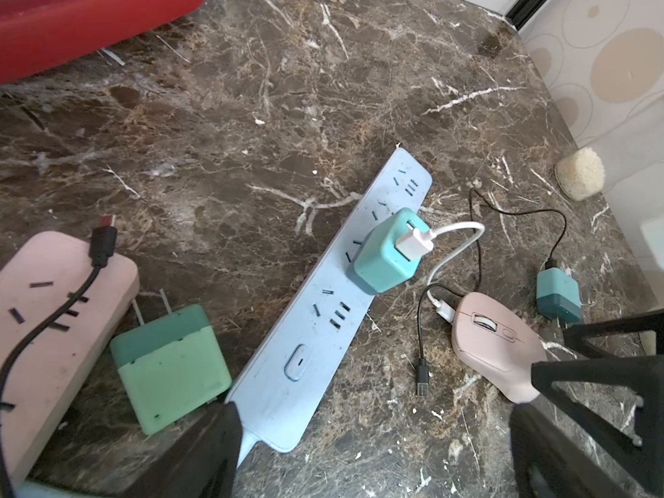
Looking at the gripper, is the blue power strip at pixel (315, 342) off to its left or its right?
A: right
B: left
B: left

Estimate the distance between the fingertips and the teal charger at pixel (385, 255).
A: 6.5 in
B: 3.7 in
B: 3.7 in

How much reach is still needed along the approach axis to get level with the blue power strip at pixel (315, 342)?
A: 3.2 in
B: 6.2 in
A: 3.2 in

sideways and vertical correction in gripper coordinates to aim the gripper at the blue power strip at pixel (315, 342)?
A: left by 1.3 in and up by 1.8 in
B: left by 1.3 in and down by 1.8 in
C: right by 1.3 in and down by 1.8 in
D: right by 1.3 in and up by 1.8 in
B: left by 1.3 in and down by 1.8 in

